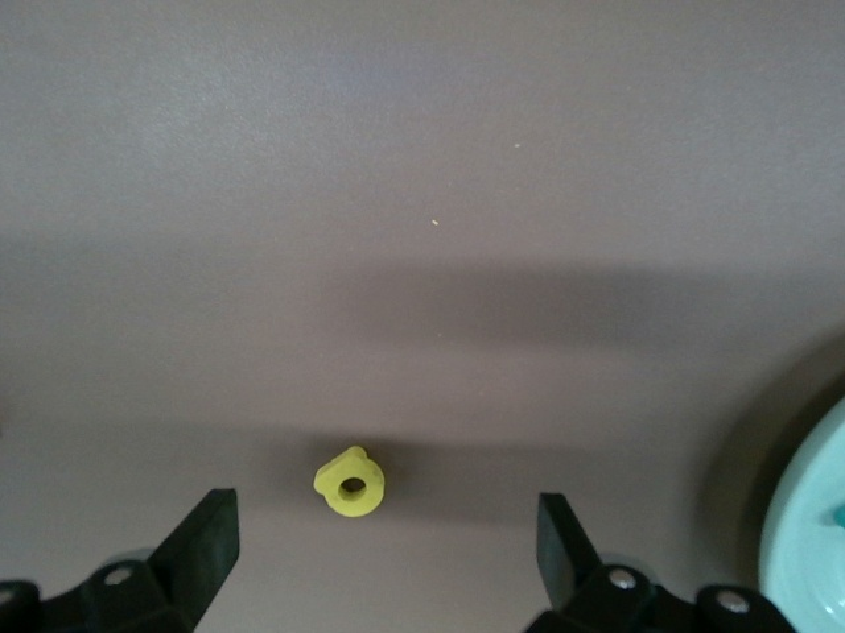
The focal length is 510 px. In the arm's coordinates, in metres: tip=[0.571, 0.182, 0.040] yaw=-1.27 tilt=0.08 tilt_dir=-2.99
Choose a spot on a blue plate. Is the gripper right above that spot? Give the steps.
Blue plate: at (802, 553)
Where the gripper would land: (399, 442)
Gap right in the picture: about 0.167 m
Gap up in the picture: about -0.049 m
Picture right, in the arm's axes = (cos(yaw), sin(yaw)) = (cos(-1.27), sin(-1.27)) = (0.296, -0.955)
Picture up, in the arm's axes = (-sin(yaw), cos(yaw)) = (0.955, 0.296)
Move = gap right * picture right + gap up * picture up = 0.167 * (0.296, -0.955) + (-0.049) * (0.955, 0.296) = (0.003, -0.174) m
Goal = tip + move = (0.571, 0.182) + (0.003, -0.174) = (0.574, 0.008) m
Distance to move = sqrt(0.003^2 + (-0.174)^2) = 0.174 m
Lined up (within 0.02 m)? 0.174 >= 0.02, so no
